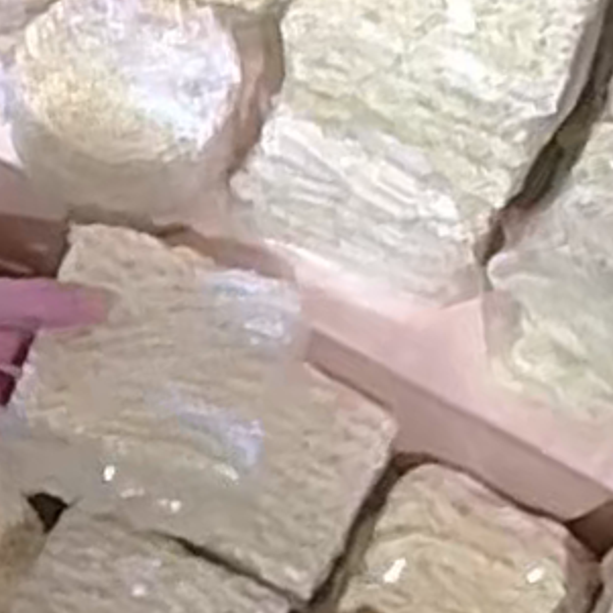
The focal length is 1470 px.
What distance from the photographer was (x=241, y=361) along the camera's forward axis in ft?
2.240

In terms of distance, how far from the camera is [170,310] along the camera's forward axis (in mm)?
695

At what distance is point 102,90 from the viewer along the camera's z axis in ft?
2.378

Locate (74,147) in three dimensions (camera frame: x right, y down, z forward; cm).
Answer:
(-11.5, -7.9, 72.2)

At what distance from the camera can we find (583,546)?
786mm

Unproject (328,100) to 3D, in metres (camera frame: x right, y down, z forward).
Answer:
(0.010, -0.096, 0.689)

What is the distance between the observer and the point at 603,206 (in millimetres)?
639

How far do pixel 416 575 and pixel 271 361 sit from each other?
0.513ft

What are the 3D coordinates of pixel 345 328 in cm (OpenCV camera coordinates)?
(1.9, 1.1, 76.5)

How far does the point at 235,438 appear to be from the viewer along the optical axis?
67.8 cm

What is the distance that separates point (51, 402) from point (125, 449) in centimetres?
4.0

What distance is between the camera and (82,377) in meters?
0.675

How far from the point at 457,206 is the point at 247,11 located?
0.536 ft

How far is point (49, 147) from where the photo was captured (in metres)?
0.735

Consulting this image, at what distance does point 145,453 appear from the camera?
0.672m

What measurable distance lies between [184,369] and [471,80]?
0.184m
